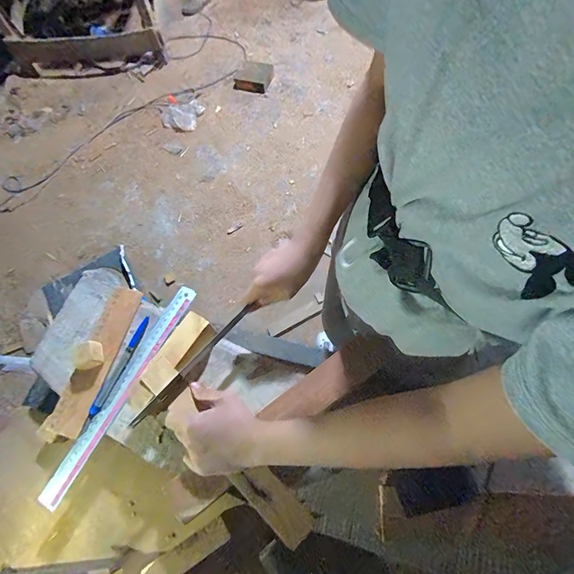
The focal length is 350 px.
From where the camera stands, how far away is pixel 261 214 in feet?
4.808

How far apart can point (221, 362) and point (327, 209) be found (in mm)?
250

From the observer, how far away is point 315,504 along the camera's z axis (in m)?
0.399

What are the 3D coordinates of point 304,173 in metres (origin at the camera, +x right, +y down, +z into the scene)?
(0.076, -0.499, 1.520)

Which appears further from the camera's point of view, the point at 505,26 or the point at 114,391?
the point at 114,391

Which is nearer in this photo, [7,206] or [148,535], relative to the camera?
[148,535]

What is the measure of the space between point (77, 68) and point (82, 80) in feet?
0.365

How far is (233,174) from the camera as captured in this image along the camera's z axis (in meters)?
1.572

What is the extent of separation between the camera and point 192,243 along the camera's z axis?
4.714 ft

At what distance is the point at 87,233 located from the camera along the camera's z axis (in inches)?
59.61

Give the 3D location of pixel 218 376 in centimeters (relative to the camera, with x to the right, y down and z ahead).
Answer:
(-9.3, 12.1, 47.0)

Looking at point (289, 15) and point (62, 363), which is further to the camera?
point (289, 15)

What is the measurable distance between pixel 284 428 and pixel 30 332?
55.98 inches

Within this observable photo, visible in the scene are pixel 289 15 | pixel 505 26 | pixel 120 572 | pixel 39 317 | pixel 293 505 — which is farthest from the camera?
pixel 289 15

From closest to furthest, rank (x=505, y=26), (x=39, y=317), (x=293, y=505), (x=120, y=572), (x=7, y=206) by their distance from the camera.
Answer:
(x=505, y=26), (x=293, y=505), (x=120, y=572), (x=39, y=317), (x=7, y=206)

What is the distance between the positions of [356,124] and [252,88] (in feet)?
5.354

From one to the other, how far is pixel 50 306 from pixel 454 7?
1.584 meters

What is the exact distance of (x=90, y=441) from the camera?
454 millimetres

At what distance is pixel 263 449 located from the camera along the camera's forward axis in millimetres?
360

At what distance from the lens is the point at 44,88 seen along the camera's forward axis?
1870mm

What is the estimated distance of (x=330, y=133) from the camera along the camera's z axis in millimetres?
1596

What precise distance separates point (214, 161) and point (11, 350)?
3.723 feet

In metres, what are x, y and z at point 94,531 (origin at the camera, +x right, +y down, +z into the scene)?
(-0.256, 0.324, 0.459)
